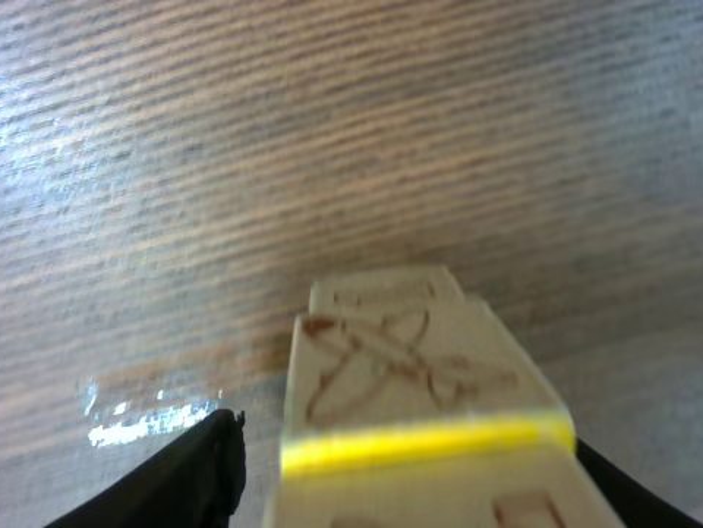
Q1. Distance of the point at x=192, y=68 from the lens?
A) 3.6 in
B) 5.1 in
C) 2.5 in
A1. A

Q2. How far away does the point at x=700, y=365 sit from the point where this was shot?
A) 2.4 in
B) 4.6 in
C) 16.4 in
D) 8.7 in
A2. B

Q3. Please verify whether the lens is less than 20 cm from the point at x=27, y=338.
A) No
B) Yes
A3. B

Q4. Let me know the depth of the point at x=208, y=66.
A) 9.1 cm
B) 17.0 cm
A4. A

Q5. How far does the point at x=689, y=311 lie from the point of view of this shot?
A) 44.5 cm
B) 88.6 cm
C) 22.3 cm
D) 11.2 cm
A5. D

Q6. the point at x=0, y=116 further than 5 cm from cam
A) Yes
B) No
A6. A

